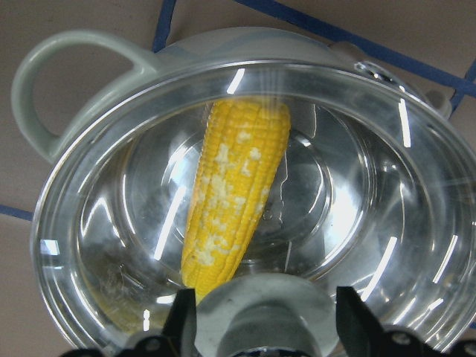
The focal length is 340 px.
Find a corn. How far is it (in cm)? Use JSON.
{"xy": [245, 141], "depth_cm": 19.5}
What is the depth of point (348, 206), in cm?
27.5
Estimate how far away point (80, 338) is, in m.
0.21
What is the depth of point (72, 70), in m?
0.26
